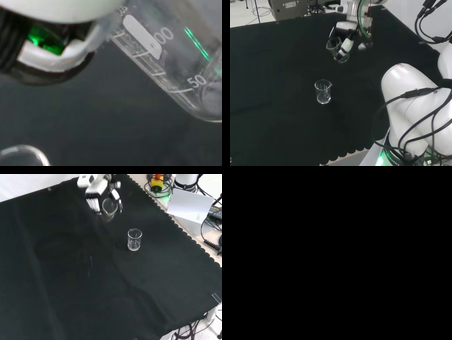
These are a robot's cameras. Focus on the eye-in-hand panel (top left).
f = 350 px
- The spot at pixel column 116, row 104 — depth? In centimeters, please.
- 35.5 cm
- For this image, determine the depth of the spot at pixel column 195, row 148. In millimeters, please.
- 286 mm
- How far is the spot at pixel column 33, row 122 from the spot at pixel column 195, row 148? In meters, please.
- 0.185 m
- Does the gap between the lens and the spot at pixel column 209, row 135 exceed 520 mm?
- no
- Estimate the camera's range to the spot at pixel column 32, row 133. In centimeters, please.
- 37.8 cm
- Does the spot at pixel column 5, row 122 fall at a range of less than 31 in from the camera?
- yes
